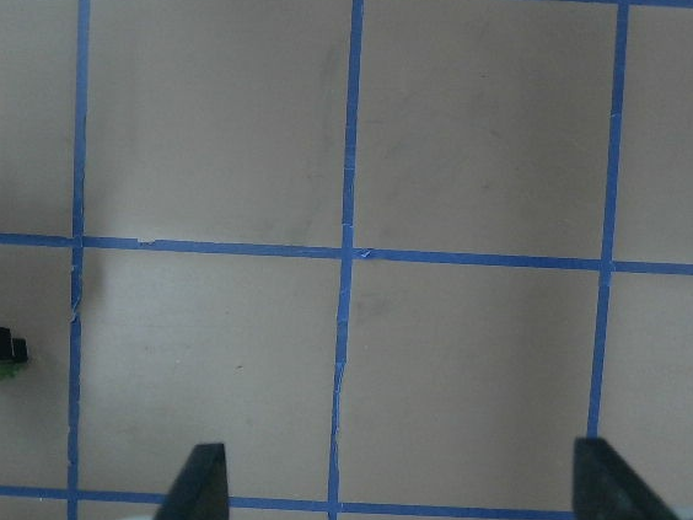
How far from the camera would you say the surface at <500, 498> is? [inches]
approximately 21.1 in

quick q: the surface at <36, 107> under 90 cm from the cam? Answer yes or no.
yes

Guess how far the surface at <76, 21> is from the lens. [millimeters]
approximately 503 mm

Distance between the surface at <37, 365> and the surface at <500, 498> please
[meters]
approximately 0.446 m

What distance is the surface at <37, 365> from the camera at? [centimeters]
approximately 52.7 cm

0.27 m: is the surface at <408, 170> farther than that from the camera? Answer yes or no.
yes

